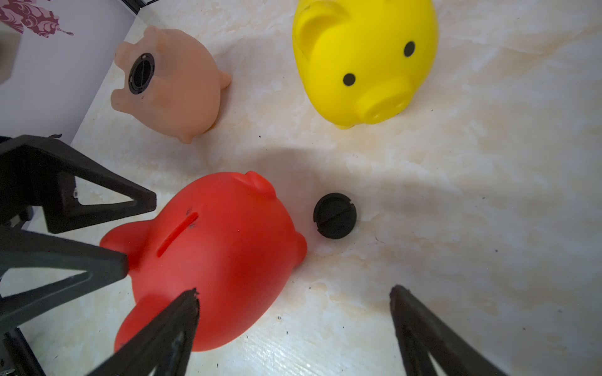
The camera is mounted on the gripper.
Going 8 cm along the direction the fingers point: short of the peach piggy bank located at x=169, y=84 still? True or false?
True
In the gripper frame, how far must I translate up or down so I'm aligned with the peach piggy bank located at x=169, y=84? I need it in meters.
0.074 m up
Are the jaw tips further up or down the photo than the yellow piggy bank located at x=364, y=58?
Down
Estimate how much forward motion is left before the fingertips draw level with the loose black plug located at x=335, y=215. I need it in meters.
0.091 m
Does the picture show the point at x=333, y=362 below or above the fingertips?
Below
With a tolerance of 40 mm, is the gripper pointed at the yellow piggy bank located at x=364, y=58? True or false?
False
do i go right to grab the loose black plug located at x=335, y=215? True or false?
True
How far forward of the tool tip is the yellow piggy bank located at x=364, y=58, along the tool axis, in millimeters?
85 mm
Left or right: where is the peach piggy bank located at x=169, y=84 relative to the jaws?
Left
